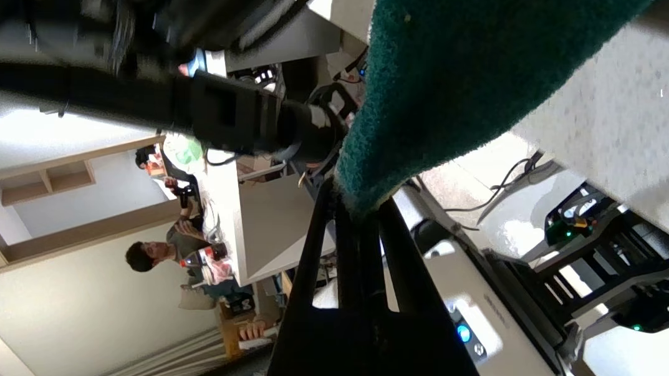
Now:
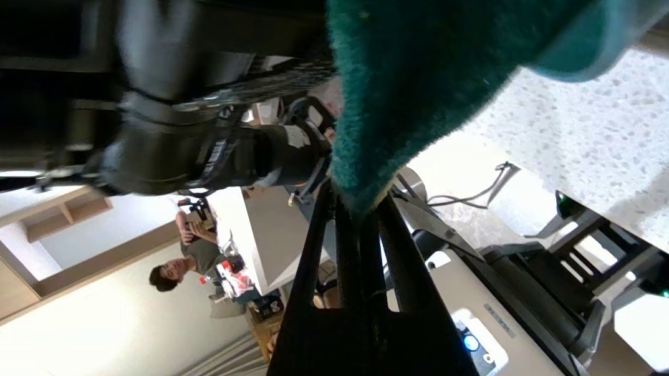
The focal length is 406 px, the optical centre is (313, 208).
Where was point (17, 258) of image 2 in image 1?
out of view
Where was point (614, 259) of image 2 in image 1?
[590, 289]
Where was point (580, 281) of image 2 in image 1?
[560, 303]
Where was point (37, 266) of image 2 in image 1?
[7, 230]
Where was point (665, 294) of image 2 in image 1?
[636, 328]
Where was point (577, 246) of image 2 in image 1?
[560, 271]
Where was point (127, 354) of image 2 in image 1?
[88, 333]
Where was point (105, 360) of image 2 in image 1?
[64, 336]
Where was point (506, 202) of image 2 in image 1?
[496, 223]
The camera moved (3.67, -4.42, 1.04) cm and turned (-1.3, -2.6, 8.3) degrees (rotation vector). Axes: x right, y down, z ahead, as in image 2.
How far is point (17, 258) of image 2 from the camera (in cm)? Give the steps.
Match in image 1: out of view, so can't triangulate
Depth by eye ≈ 367.7 cm
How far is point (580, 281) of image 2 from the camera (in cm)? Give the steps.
Match in image 1: (560, 303)
Lens distortion: small
Corrected for the turn = (560, 303) rotated by (1.3, 2.6, -8.3) degrees = (596, 257)
Parallax in y = 257 - 281 = -24 px
Pixels from centre = 257 - 208 = 49 px
Depth = (focal length * move down - pixels from centre * move ahead) / parallax = (406 * (-4.42) - 49 * 1.04) / (-24) = (-1794.52 - 50.96) / (-24) = -1845.48 / (-24) = 76.9 cm
